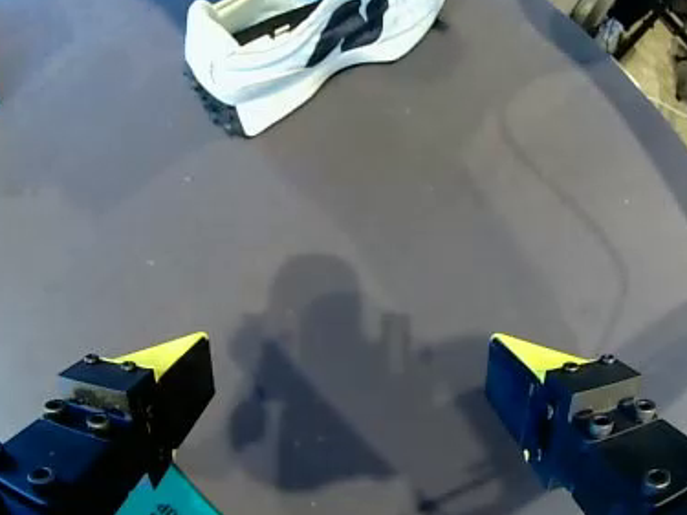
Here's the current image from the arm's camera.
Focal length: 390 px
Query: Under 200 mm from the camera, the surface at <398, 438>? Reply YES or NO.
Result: NO.
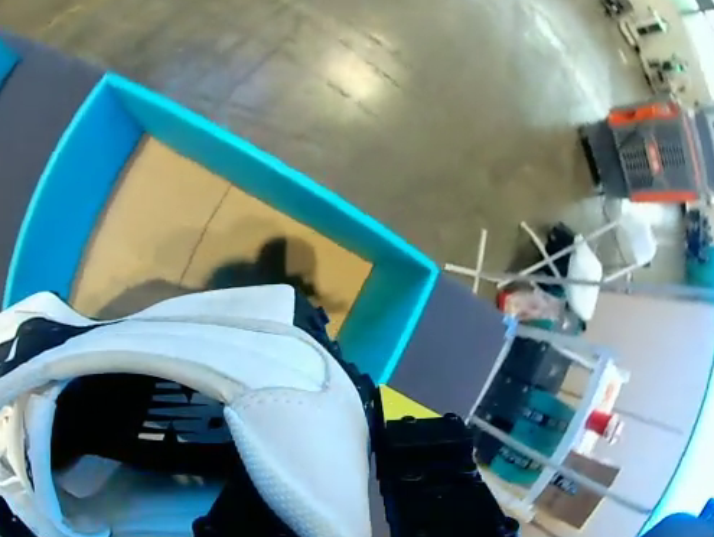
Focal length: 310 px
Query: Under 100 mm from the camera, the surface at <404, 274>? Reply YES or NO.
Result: NO.
